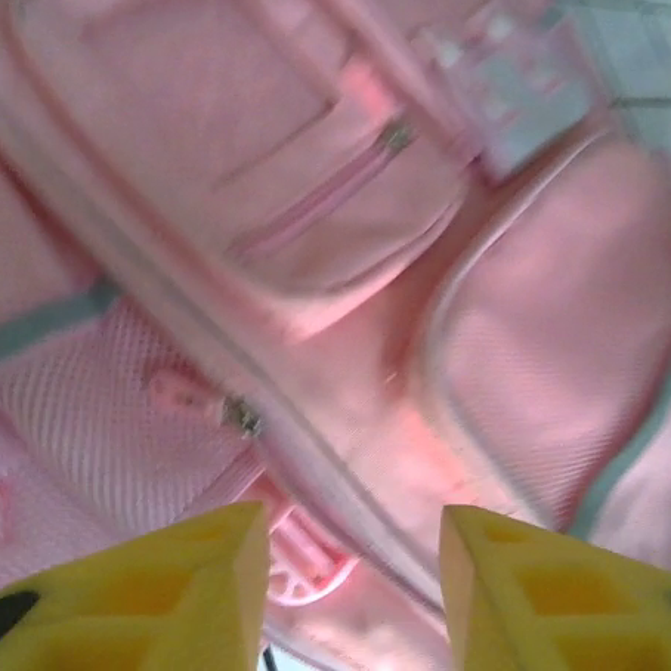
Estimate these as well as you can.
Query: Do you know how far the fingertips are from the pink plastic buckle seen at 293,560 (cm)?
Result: 11.8
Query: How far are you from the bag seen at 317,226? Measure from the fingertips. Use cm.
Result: 13.8
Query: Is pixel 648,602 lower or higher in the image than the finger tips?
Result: lower
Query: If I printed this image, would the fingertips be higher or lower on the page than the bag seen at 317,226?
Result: lower
